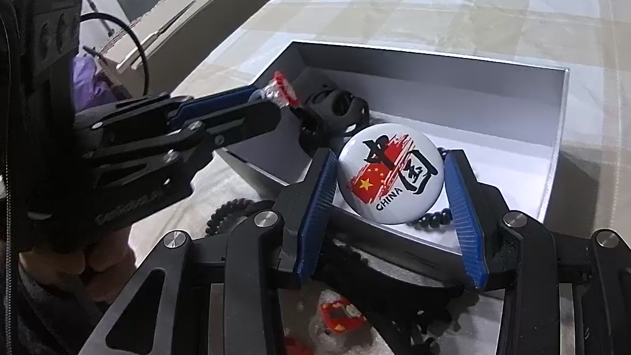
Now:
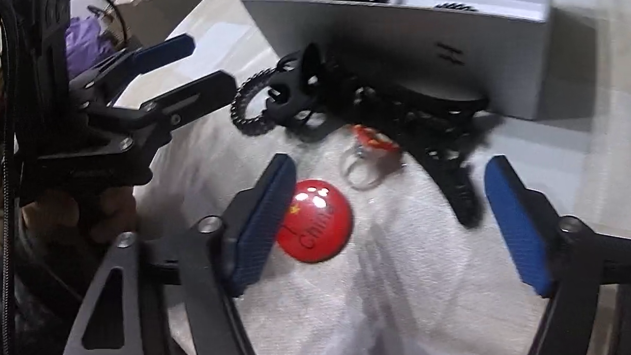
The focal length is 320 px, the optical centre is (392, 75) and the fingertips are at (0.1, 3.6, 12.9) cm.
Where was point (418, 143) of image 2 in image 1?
[387, 319]
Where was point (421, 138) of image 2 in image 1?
[390, 316]
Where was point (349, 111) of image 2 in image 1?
[320, 274]
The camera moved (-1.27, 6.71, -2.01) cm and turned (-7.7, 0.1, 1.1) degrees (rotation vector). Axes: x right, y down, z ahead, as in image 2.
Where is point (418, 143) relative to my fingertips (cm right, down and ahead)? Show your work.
Same point in image 1: (387, 319)
Lens distortion: too large to triangulate
Depth by eye ≈ 15.0 cm
Right of the camera = (x − centre x) × depth / focal length = (418 − 392) × 15.0 / 320 = 1.2 cm
Down from the camera = (y − centre y) × depth / focal length = (143 − 75) × 15.0 / 320 = 3.2 cm
From the fingertips = (right, down, depth) − fingertips = (1.2, 3.2, 15.0) − (0.1, 3.6, 12.9) = (1.1, -0.4, 2.1) cm
Between the fingers? no
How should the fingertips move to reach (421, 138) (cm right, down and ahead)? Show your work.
Same point in image 1: (390, 316)
Lens distortion: too large to triangulate
Depth by eye ≈ 15.0 cm
Right of the camera = (x − centre x) × depth / focal length = (421 − 392) × 15.0 / 320 = 1.4 cm
Down from the camera = (y − centre y) × depth / focal length = (138 − 75) × 15.0 / 320 = 3.0 cm
From the fingertips = (right, down, depth) − fingertips = (1.4, 3.0, 15.0) − (0.1, 3.6, 12.9) = (1.3, -0.6, 2.1) cm
Between the fingers? no
